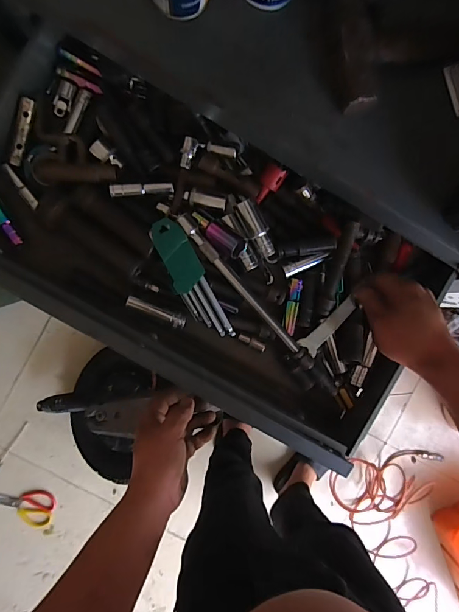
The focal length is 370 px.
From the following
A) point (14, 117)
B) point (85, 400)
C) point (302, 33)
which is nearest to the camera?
point (302, 33)

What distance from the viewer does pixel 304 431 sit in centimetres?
47.3

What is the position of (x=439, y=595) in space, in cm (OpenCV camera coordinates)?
(71.5, 98.6, 126.1)

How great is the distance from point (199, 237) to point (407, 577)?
4.660 ft

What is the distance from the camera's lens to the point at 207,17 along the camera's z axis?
1.264 ft

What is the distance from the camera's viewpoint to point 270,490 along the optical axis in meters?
1.20

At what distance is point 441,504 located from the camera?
47.74 inches

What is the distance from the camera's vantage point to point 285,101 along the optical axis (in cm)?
39.6

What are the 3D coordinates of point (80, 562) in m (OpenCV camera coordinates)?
(-0.138, 0.237, 0.342)

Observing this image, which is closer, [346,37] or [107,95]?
[346,37]

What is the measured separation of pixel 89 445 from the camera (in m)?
1.09

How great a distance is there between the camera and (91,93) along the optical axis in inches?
18.97

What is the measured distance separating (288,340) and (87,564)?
320mm

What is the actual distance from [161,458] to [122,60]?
444 mm

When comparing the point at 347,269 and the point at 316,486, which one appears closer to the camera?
the point at 347,269

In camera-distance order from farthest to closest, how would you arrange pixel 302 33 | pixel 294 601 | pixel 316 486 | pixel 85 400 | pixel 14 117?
pixel 316 486
pixel 85 400
pixel 14 117
pixel 302 33
pixel 294 601

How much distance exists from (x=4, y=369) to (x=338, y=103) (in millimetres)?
1222

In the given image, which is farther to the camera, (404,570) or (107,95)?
(404,570)

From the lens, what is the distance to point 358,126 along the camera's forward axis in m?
0.39

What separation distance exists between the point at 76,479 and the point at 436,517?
1.17m

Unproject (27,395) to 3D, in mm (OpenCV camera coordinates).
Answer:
(-635, 282, 1163)

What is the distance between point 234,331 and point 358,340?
0.539ft

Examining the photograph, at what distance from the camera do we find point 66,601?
32.1 centimetres
